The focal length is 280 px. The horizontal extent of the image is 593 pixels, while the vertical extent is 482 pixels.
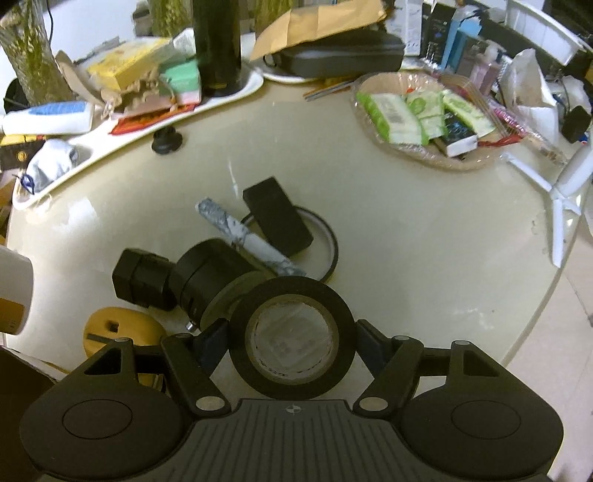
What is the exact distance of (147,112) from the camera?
1.030 feet

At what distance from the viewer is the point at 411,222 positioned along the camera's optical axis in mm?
258

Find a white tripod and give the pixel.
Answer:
(563, 193)

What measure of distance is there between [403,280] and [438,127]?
0.663 ft

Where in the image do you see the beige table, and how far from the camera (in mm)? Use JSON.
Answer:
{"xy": [426, 241], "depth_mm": 248}

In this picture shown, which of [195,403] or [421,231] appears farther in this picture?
[421,231]

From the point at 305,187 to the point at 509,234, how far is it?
0.820ft

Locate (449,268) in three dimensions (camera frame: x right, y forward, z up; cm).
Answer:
(14.8, 23.5, -1.0)

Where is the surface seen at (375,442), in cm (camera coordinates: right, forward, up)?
(1.6, 4.3, -3.5)

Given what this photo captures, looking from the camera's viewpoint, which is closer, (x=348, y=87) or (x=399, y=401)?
(x=399, y=401)

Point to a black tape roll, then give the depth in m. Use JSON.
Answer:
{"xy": [292, 335], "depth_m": 0.199}

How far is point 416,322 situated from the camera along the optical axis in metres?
0.211

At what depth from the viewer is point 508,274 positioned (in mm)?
234

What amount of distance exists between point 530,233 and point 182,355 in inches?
15.51

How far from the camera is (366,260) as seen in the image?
0.776ft

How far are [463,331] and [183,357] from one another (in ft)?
0.745

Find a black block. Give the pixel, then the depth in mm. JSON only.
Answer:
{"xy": [276, 217], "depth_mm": 227}

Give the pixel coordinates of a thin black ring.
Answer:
(329,237)

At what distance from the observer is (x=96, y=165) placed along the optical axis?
0.291 metres

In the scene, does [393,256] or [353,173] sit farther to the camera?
[353,173]

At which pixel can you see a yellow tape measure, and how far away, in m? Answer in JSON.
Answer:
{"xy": [114, 329], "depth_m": 0.159}

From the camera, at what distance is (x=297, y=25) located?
11.44 inches

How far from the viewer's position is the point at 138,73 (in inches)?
10.06
